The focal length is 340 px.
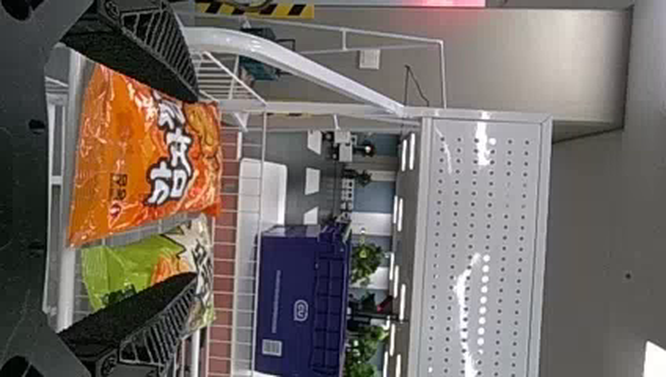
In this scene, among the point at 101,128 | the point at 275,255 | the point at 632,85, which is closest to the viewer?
the point at 101,128

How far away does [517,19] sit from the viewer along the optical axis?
2.053 meters

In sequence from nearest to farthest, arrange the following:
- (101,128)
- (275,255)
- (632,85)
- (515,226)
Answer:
(101,128) < (515,226) < (275,255) < (632,85)

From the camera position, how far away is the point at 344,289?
1.164 m

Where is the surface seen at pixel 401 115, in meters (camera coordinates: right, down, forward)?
(0.103, -0.109, 0.516)

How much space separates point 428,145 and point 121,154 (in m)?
0.403

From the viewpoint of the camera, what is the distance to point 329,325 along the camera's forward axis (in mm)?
1170

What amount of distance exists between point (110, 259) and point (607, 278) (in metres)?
2.605

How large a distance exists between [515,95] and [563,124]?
39.2 cm

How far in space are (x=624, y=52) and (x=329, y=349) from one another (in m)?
2.346

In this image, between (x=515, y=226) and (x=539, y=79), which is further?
(x=539, y=79)

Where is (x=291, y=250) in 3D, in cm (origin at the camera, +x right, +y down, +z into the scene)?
(-14.3, 21.7, 116.4)

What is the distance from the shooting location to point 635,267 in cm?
186.1

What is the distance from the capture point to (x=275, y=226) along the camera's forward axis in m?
1.312

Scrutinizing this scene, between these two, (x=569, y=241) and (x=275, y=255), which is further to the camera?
(x=569, y=241)

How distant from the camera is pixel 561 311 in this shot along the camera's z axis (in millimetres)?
2468

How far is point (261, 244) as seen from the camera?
3.837 feet

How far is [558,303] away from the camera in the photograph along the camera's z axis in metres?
2.518

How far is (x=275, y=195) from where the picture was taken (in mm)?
1364

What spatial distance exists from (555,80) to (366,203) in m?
6.890

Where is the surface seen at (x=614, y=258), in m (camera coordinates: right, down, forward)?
(1.684, 0.426, 2.011)

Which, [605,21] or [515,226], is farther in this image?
[605,21]

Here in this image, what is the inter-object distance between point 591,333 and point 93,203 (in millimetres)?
2788
